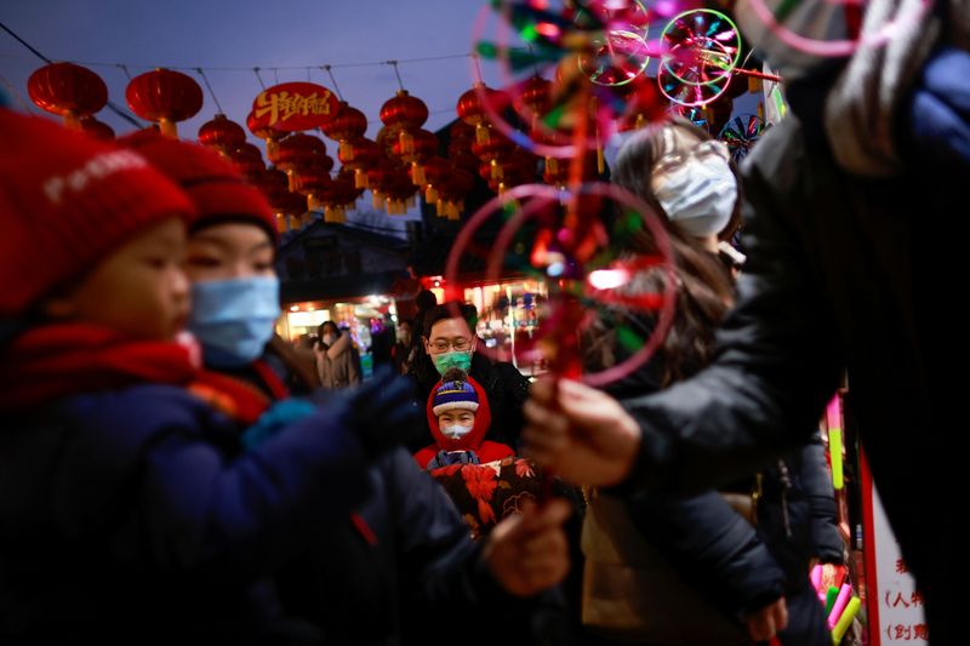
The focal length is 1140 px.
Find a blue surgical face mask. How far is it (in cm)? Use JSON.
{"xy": [234, 319], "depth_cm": 119.4}
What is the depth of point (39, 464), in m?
1.01
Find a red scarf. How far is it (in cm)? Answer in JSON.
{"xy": [239, 392], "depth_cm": 116.8}
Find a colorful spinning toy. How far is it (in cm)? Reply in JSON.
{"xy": [578, 270], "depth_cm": 110.4}
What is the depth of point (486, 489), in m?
2.66
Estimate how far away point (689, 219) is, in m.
1.83
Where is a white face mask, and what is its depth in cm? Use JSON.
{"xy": [697, 195], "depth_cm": 181.3}
